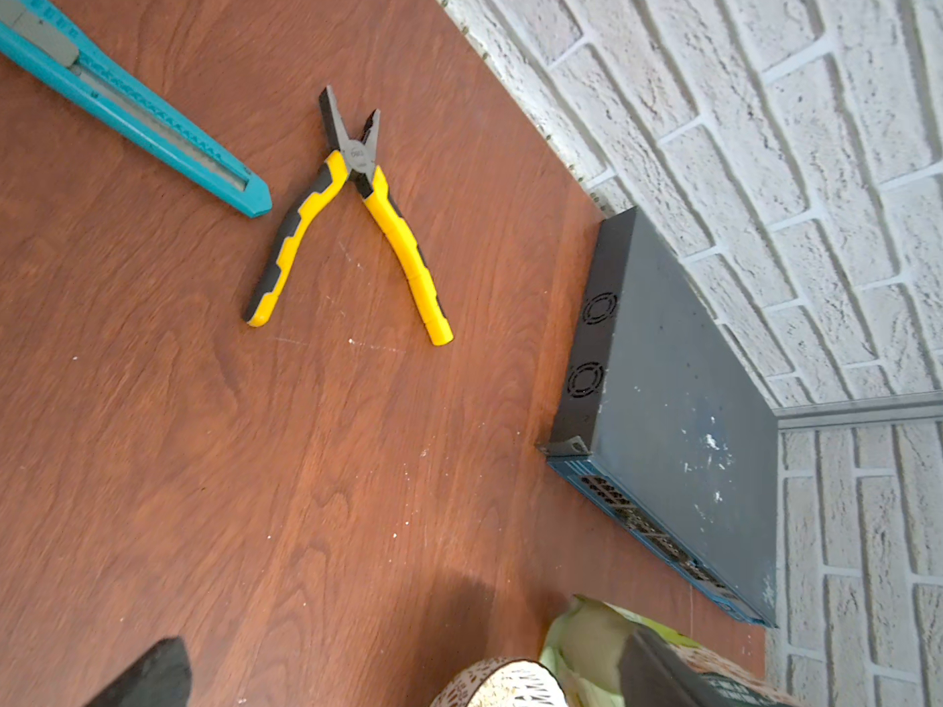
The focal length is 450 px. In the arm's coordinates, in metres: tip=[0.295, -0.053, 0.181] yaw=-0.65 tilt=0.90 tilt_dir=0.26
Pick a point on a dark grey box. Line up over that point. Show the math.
Dark grey box: pixel (661, 441)
Where the gripper would land: (203, 558)
Gap right in the image ≈ 0.407 m
Gap up in the image ≈ 0.077 m
Image right, in the arm's axes = (cos(yaw), sin(yaw)) = (cos(-0.65), sin(-0.65)) = (0.796, -0.605)
Image up, in the arm's axes = (-sin(yaw), cos(yaw)) = (0.605, 0.796)
Move = gap right * image right + gap up * image up = 0.407 * (0.796, -0.605) + 0.077 * (0.605, 0.796) = (0.371, -0.185) m
New position = tip + move = (0.295, -0.053) + (0.371, -0.185) = (0.666, -0.238) m
Length of the move = sqrt(0.371^2 + (-0.185)^2) = 0.415 m
Lined up already (within 0.02 m)? 0.415 >= 0.02, so no
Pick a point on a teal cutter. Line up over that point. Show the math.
Teal cutter: pixel (13, 17)
Where the gripper would land: (203, 558)
Gap right in the image ≈ -0.100 m
Gap up in the image ≈ 0.221 m
Image right, in the arm's axes = (cos(yaw), sin(yaw)) = (cos(-0.65), sin(-0.65)) = (0.796, -0.605)
Image up, in the arm's axes = (-sin(yaw), cos(yaw)) = (0.605, 0.796)
Move = gap right * image right + gap up * image up = -0.100 * (0.796, -0.605) + 0.221 * (0.605, 0.796) = (0.054, 0.236) m
New position = tip + move = (0.295, -0.053) + (0.054, 0.236) = (0.349, 0.183) m
Length of the move = sqrt(0.054^2 + 0.236^2) = 0.242 m
Lined up already (within 0.02 m)? 0.242 >= 0.02, so no
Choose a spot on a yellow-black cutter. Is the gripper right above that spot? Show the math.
Yellow-black cutter: pixel (353, 157)
Where the gripper would land: (203, 558)
Gap right in the image ≈ 0.067 m
Gap up in the image ≈ 0.233 m
Image right, in the arm's axes = (cos(yaw), sin(yaw)) = (cos(-0.65), sin(-0.65)) = (0.796, -0.605)
Image up, in the arm's axes = (-sin(yaw), cos(yaw)) = (0.605, 0.796)
Move = gap right * image right + gap up * image up = 0.067 * (0.796, -0.605) + 0.233 * (0.605, 0.796) = (0.194, 0.145) m
New position = tip + move = (0.295, -0.053) + (0.194, 0.145) = (0.489, 0.092) m
Length of the move = sqrt(0.194^2 + 0.145^2) = 0.242 m
Lined up (within 0.02 m)? 0.242 >= 0.02, so no
